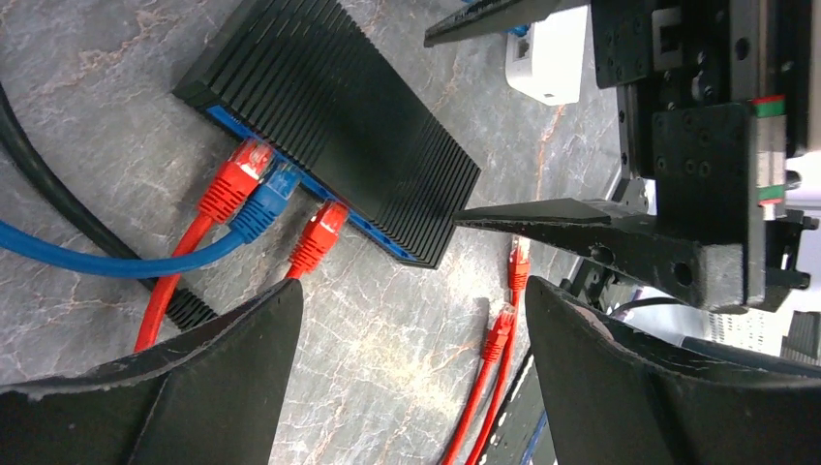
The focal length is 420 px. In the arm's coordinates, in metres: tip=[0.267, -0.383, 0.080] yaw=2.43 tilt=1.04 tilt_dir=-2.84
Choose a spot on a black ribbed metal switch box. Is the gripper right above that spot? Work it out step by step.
Black ribbed metal switch box: pixel (291, 79)
Going straight down, the gripper lands at: (313, 265)
Error right in the picture ≈ -0.023 m
Error up in the picture ≈ 0.077 m
Picture right, in the arm's axes = (cos(yaw), sin(yaw)) = (cos(2.43), sin(2.43)) = (-0.757, 0.653)
Picture up, in the arm's axes = (-sin(yaw), cos(yaw)) = (-0.653, -0.757)
Move = error right × picture right + error up × picture up = -0.023 × (-0.757, 0.653) + 0.077 × (-0.653, -0.757) = (-0.033, -0.073) m
New position = tip + move = (0.267, -0.383) + (-0.033, -0.073) = (0.234, -0.456) m
Length of the move = √((-0.033)² + (-0.073)²) = 0.080 m
Lined up (within 0.02 m)? 0.080 ≥ 0.02, so no
